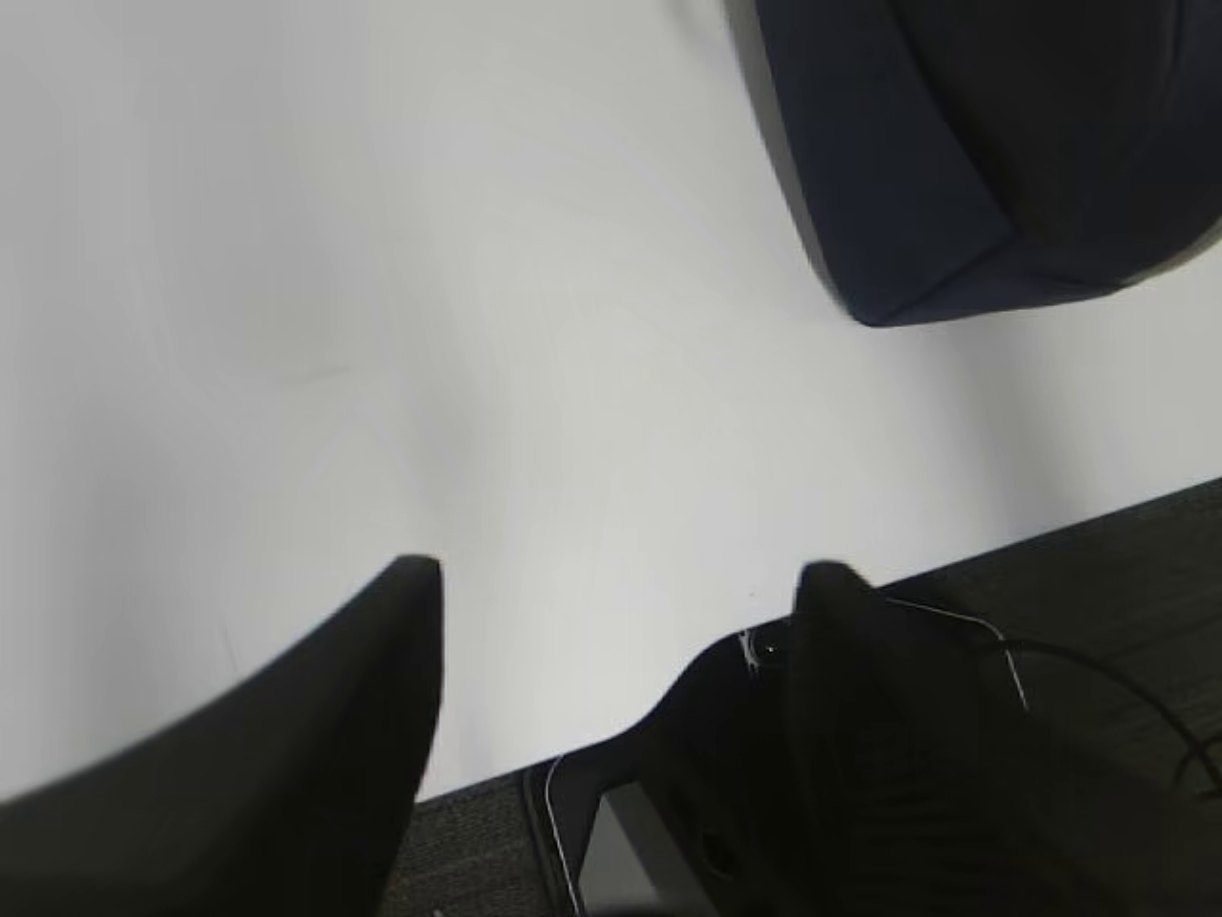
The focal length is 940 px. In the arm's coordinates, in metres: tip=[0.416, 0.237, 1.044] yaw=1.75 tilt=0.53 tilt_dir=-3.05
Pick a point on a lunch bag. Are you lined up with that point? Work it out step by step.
Lunch bag: at (955, 155)
Spot straight below the gripper: (584, 619)
Error right in the image ≈ 0.124 m
Error up in the image ≈ 0.165 m
Image right, in the arm's axes = (cos(yaw), sin(yaw)) = (cos(1.75), sin(1.75)) = (-0.178, 0.984)
Image up, in the arm's axes = (-sin(yaw), cos(yaw)) = (-0.984, -0.178)
Move = error right × image right + error up × image up = 0.124 × (-0.178, 0.984) + 0.165 × (-0.984, -0.178) = (-0.184, 0.093) m
Target = tip + move = (0.416, 0.237) + (-0.184, 0.093) = (0.232, 0.330) m
Distance to move = √((-0.184)² + 0.093²) = 0.206 m
Lined up (within 0.02 m)? 0.206 ≥ 0.02, so no
